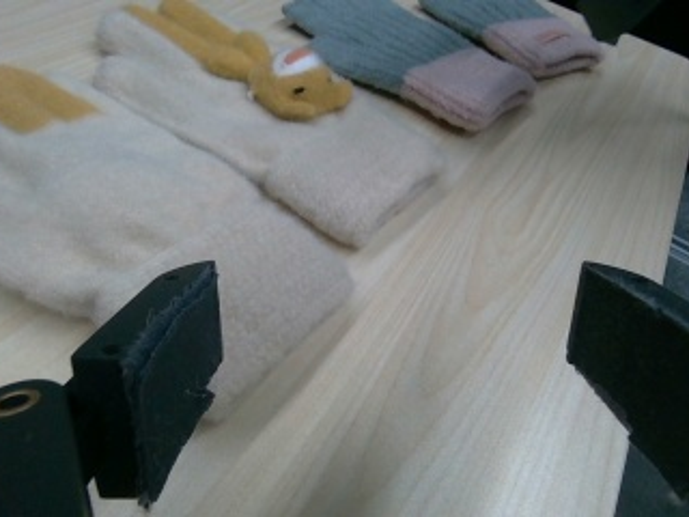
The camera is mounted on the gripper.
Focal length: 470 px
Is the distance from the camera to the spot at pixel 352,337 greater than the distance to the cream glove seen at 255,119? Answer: no
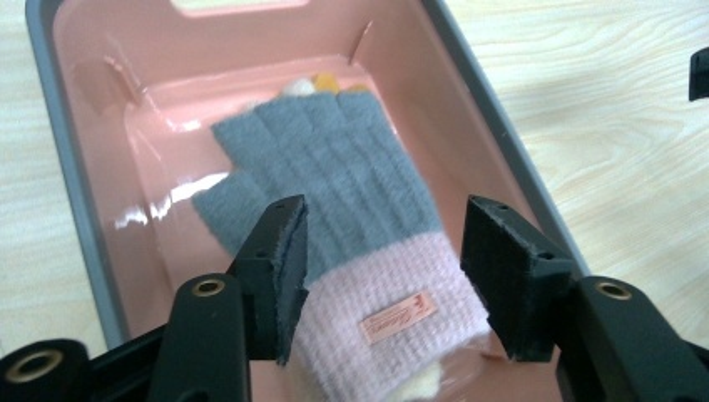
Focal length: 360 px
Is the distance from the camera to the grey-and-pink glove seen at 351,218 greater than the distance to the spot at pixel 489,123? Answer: no
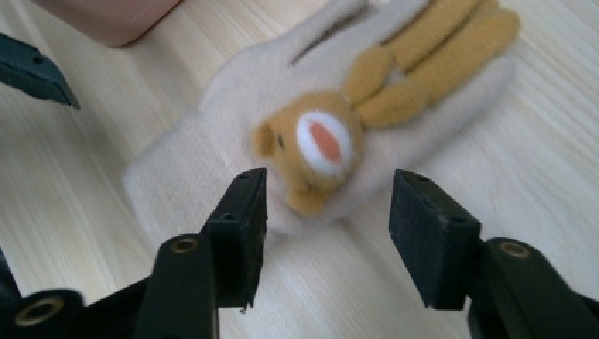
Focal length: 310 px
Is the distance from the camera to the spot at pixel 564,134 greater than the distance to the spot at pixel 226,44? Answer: no
